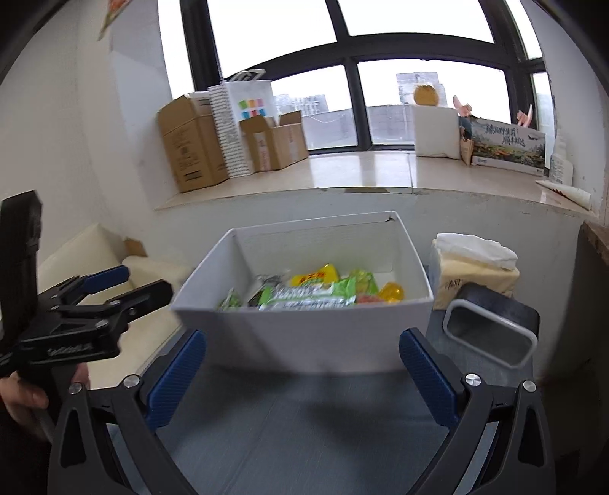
**Estimate how far from the lens pixel (389, 418) is. Use centimeters. Round it.**
20 centimetres

**Depth of pixel (279, 211) minus depth of pixel (398, 200) (centimeters)? Round it.**
13 centimetres

**Give the 3D distance separating pixel (347, 261) and pixel (398, 200). Use centimeters. Round it.**
17 centimetres

